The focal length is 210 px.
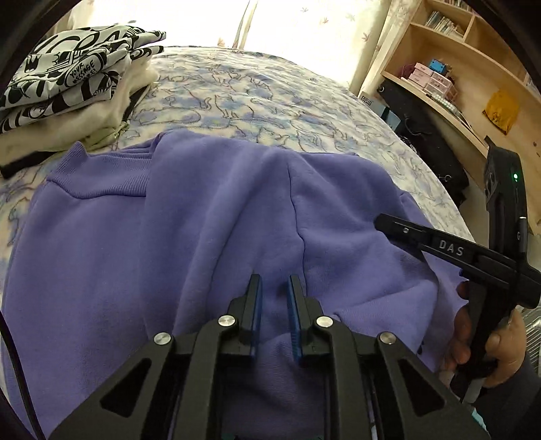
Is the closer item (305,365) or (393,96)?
(305,365)

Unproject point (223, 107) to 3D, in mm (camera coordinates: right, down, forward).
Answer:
(-80, -215, 316)

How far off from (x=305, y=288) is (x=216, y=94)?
0.397 m

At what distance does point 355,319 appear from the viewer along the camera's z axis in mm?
101

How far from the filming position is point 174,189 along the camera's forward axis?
10.9 centimetres

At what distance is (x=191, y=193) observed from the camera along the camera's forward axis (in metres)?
0.113

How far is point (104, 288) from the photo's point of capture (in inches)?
3.49

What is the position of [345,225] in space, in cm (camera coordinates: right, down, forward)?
(6.1, -0.3, 16.0)

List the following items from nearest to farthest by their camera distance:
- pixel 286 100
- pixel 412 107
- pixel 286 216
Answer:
pixel 286 216, pixel 286 100, pixel 412 107

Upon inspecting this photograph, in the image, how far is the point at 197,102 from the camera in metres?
0.305

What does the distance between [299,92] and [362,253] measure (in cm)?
54.5

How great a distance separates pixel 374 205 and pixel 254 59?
900 millimetres

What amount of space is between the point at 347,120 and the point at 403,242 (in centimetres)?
48.0

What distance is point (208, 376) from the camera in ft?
0.161

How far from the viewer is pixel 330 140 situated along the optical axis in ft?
1.209

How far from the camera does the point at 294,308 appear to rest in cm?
8.8

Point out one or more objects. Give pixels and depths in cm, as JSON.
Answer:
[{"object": "dark bag", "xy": [429, 149], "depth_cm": 74.2}, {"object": "bed", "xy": [257, 91], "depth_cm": 41.9}, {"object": "purple sweatshirt", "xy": [169, 220], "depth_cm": 10.1}]

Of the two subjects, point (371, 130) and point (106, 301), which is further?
point (371, 130)
